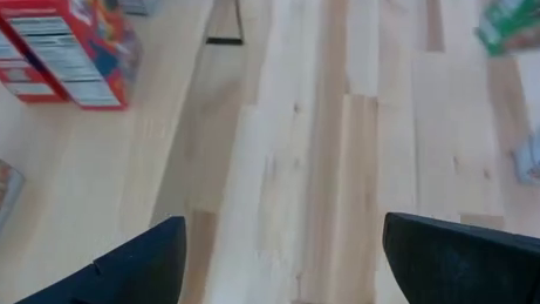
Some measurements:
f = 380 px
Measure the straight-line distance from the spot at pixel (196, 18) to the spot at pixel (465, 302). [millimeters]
356 mm
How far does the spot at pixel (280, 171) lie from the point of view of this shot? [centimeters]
45.4 cm
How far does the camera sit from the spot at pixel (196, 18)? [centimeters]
37.2 cm
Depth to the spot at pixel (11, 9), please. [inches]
8.9 in
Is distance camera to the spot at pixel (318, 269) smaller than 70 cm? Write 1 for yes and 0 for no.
1
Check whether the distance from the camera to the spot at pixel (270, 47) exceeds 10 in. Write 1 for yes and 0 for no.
1
